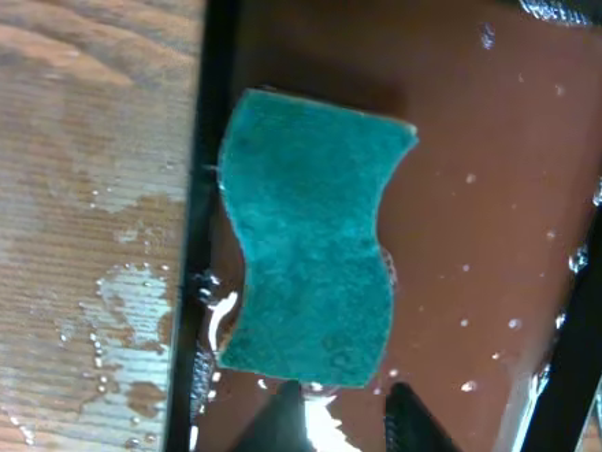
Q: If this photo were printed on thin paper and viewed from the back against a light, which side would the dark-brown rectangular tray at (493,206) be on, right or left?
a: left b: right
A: a
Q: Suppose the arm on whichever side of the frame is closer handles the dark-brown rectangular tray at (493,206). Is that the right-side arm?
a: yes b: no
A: a
